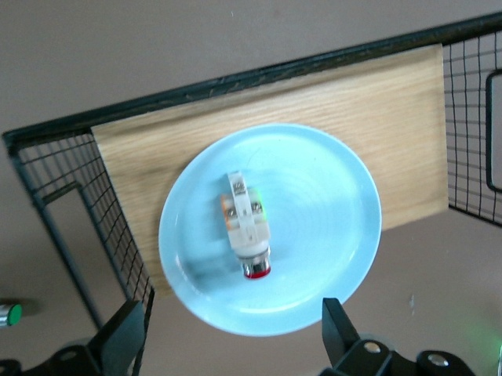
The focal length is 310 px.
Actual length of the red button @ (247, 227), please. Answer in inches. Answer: 3.4
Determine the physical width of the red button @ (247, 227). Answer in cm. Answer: 3.0
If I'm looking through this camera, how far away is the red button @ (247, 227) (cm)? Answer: 22.0
